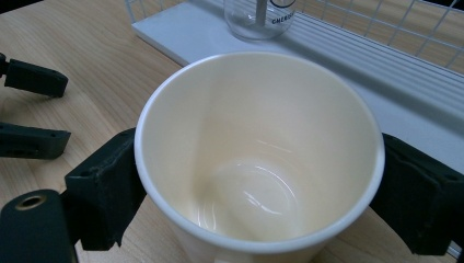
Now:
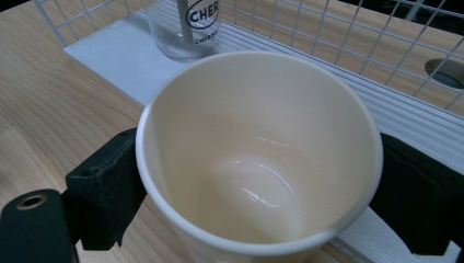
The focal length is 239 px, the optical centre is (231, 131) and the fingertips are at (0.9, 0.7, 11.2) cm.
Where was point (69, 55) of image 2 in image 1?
[137, 30]
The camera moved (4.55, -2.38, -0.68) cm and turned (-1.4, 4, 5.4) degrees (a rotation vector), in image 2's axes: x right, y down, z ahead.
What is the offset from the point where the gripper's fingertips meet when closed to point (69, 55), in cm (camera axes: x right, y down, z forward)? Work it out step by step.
In image 1: (137, 30)
Lens distortion: small
Without the rotation = (137, 30) rotated by (1.4, -4, -5.4) degrees = (106, 30)
Parallax in x = 106 − 69 = 37 px
Pixels from centre = 106 − 231 = -125 px
Depth = (focal length × move right − pixels from centre × move ahead) ÷ parallax = (239 × 4.55 − (-125) × (-0.68)) ÷ 37 = (1087.45 − 85) ÷ 37 = 1002.45 ÷ 37 = 27.1 cm
Right of the camera ≈ -18.6 cm
Down from the camera ≈ -8.7 cm
Offset = (right, down, depth) − fingertips = (-18.6, -8.7, 27.1) − (0.9, 0.7, 11.2) = (-19.5, -9.4, 15.9) cm
Between the fingers? no
